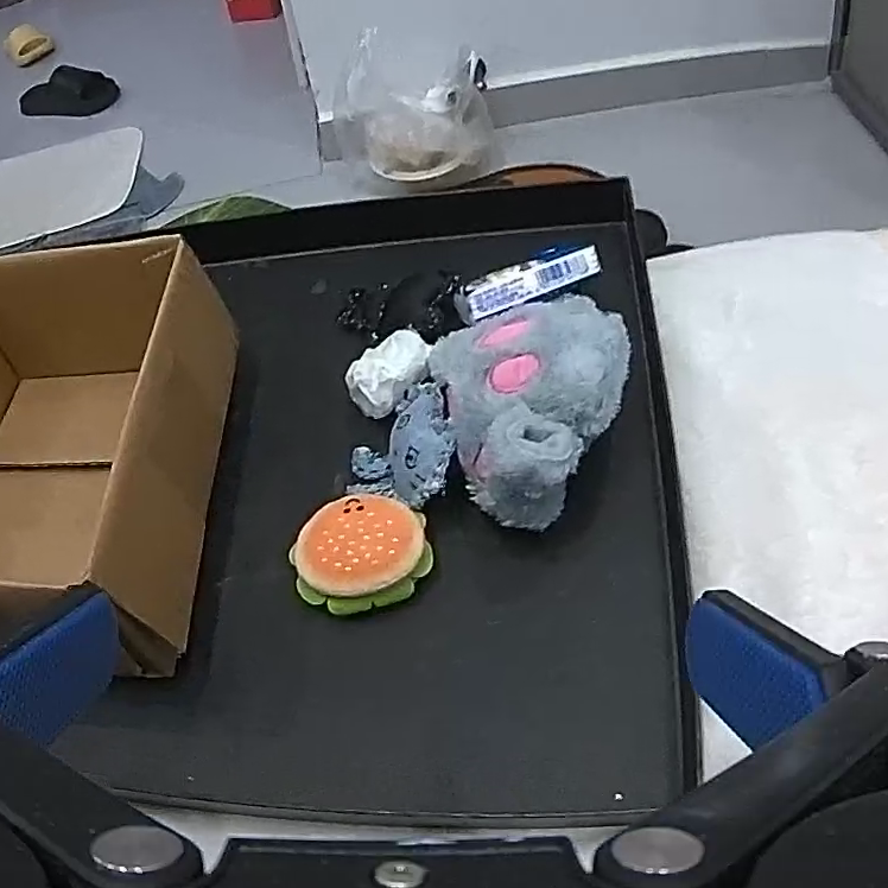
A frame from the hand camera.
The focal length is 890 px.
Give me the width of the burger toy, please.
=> It's about 58mm across.
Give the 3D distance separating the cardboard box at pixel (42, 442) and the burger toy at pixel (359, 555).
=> The distance is about 211mm.
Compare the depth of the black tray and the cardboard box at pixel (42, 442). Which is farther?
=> The farther one is the cardboard box.
